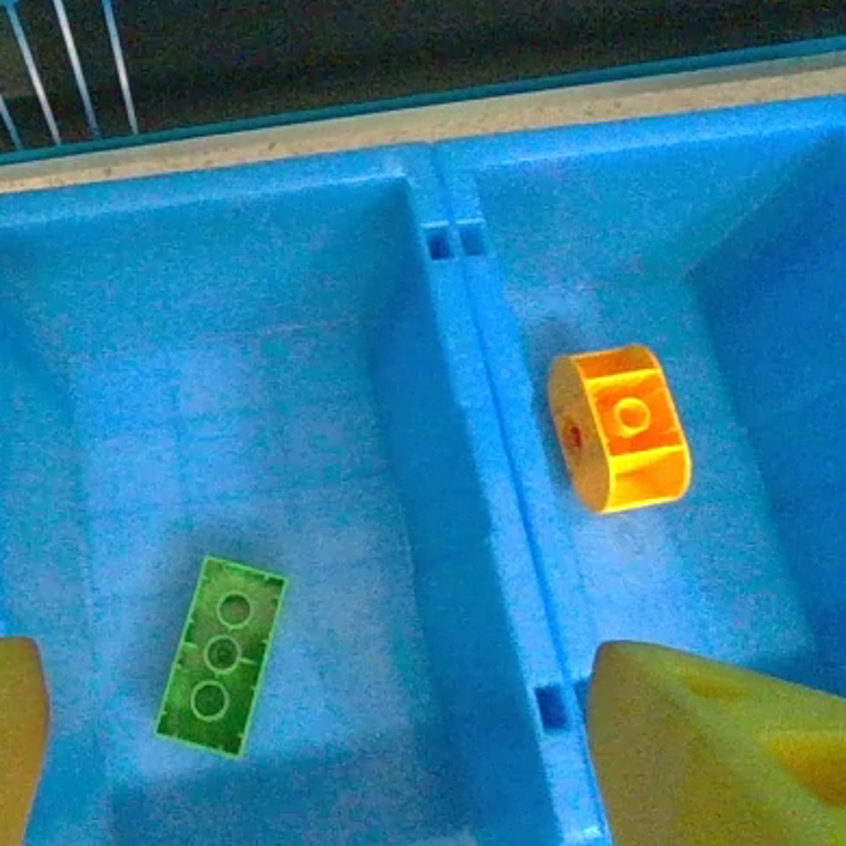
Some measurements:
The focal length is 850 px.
Would the fingertips stop short of the smaller green brick seen at (226, 636) with the gripper advancing 400 millimeters?
1: No
2: Yes
=> 1: No
Relative to the blue tray seen at (274, 367), is the gripper on the right or the left in this photo?
1: right
2: left
=> 1: right
Does the blue tray seen at (274, 367) need to move down or up in the image so that it reaches the smaller green brick seen at (226, 636)?
1: down
2: up
=> 1: down
Horizontally in the frame, is the smaller green brick seen at (226, 636) to the right or left of the hand?
1: left
2: right
=> 1: left
